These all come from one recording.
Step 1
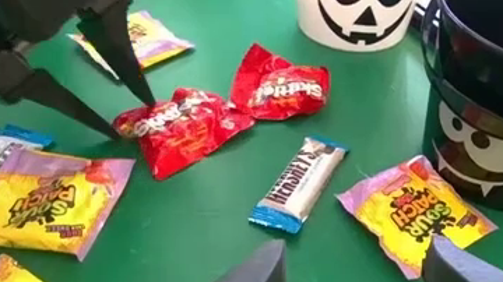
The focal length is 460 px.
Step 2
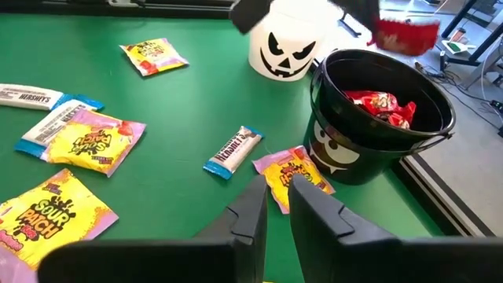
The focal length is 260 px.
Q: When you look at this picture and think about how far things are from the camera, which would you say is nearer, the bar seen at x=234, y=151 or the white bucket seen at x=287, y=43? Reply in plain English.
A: It looks like the bar is nearer.
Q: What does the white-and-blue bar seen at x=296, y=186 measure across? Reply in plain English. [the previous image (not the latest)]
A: Looks like 0.031 metres.
